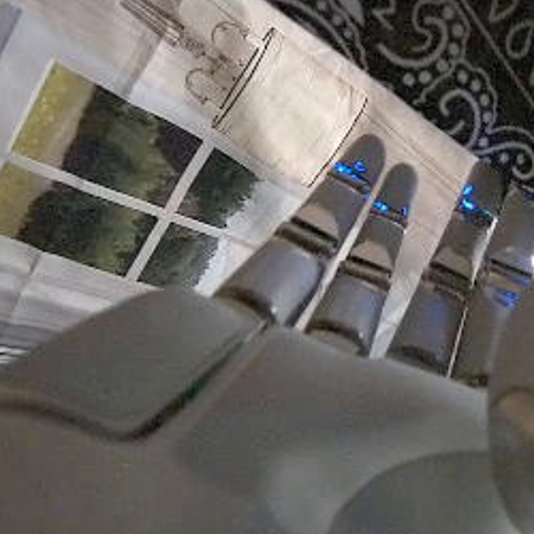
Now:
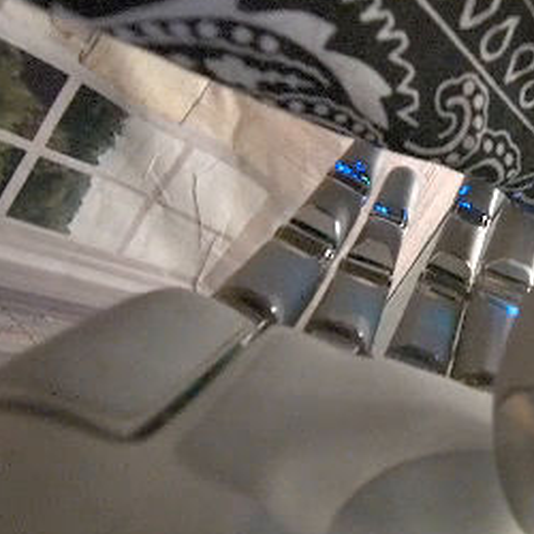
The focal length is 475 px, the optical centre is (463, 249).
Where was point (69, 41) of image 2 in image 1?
[204, 106]
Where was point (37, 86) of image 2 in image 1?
[172, 153]
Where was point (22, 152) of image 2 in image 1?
[154, 219]
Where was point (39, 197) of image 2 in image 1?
[168, 262]
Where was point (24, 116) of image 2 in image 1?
[157, 183]
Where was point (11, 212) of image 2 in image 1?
[142, 277]
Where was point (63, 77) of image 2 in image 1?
[196, 143]
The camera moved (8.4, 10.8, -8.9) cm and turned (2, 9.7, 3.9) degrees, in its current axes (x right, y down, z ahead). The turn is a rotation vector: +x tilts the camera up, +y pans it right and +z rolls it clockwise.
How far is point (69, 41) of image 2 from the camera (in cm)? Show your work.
Match in image 1: (204, 106)
Lens distortion: small, but non-square pixels can throw off triangulation
Depth ≈ 48.9 cm
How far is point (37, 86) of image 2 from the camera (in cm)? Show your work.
Match in image 1: (172, 153)
Lens distortion: small, but non-square pixels can throw off triangulation
Depth ≈ 49.5 cm
